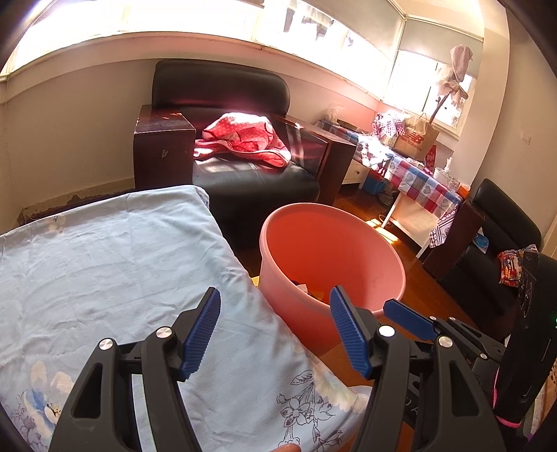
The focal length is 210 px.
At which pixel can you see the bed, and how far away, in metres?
(104, 271), 0.208 metres

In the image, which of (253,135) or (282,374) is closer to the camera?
(282,374)

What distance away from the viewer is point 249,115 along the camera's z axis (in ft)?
2.875

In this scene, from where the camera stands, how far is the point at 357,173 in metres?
1.782

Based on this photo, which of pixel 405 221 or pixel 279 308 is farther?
pixel 405 221

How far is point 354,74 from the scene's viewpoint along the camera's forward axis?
4.708 ft

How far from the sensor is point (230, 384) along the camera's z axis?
0.159 meters

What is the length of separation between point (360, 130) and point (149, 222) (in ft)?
6.060

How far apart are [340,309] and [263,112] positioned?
1232 mm

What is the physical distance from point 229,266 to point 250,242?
652 mm

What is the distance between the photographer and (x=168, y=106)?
0.795m

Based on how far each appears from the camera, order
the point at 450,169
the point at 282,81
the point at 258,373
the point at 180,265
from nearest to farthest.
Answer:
the point at 258,373 → the point at 180,265 → the point at 282,81 → the point at 450,169

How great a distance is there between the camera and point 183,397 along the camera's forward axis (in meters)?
0.135

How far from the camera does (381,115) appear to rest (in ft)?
4.779

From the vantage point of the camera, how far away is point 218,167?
0.755 meters

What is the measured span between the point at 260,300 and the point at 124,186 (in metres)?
1.329

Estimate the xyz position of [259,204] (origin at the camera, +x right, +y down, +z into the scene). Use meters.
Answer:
(-0.062, -0.117, 0.790)

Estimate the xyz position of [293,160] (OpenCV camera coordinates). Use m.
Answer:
(0.086, -0.381, 1.031)
